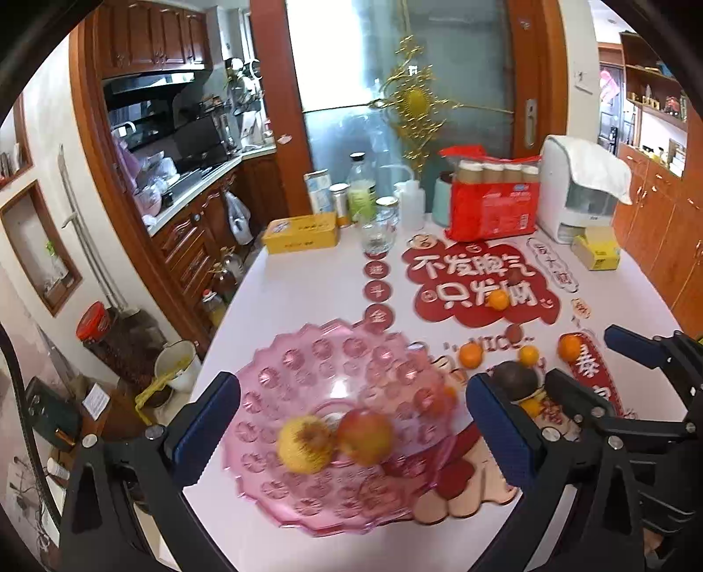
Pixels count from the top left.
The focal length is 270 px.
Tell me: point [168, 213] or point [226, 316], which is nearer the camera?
Point [226, 316].
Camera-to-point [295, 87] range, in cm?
Approx. 54.2 cm.
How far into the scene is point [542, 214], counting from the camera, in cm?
Approx. 61.1 cm.
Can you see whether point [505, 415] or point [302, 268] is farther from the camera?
Point [302, 268].
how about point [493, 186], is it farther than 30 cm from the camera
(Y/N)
Y.
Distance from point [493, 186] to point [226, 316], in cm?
Approx. 66.3 cm.
